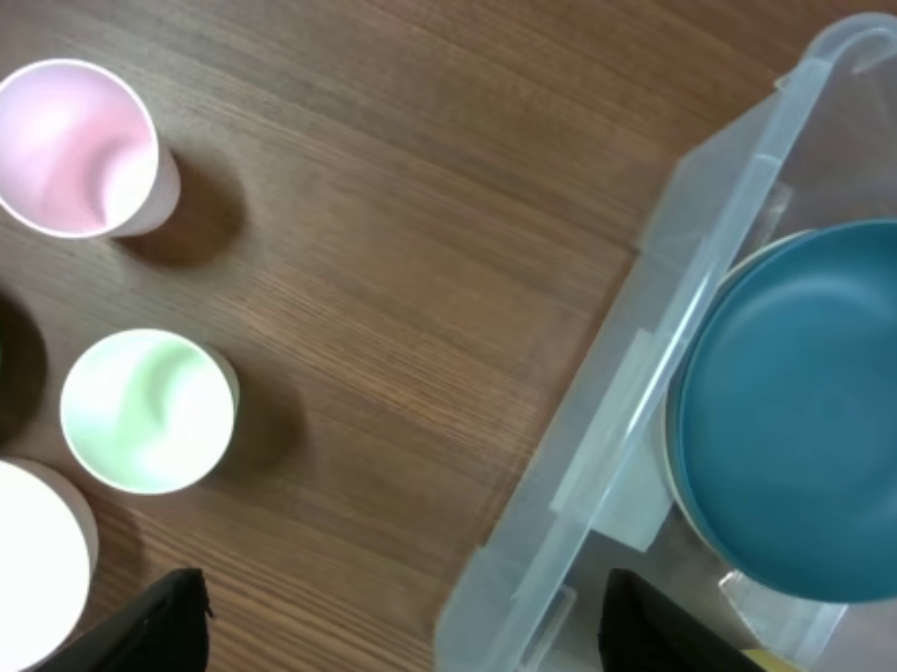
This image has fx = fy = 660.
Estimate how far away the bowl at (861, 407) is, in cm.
35.4
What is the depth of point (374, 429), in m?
0.395
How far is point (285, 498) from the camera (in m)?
0.394
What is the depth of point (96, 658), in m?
0.066
